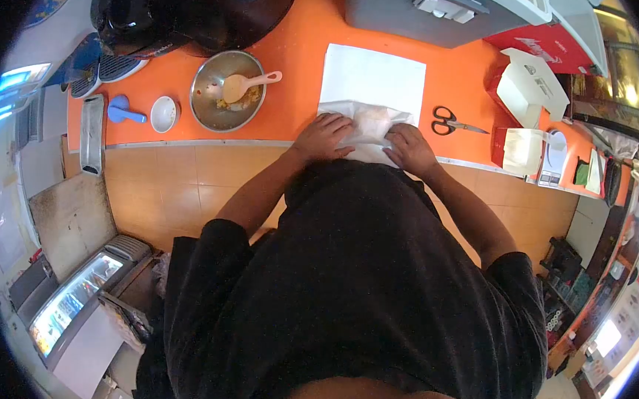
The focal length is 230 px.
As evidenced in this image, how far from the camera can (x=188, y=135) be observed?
1.769 ft

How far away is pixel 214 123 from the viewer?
0.49 meters

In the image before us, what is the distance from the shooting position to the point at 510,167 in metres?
0.48

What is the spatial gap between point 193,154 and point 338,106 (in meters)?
1.26

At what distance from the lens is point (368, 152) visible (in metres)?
0.53

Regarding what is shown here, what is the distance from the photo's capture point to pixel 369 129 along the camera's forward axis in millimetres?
473

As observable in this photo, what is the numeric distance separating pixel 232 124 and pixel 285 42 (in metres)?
0.24

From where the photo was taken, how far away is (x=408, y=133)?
0.47 m

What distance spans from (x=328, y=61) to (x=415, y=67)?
217 mm

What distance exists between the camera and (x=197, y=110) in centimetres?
46.0

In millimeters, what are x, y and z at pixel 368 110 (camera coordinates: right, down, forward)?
(107, -196, 467)

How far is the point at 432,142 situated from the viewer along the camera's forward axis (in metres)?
0.52

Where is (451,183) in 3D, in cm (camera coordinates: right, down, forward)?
(28.4, -3.4, 43.2)

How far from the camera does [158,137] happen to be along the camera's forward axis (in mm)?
546

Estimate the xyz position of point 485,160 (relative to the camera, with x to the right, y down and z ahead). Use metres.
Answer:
(0.473, -0.112, 0.517)

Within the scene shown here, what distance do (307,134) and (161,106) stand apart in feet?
1.42

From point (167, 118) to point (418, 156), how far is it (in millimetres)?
658
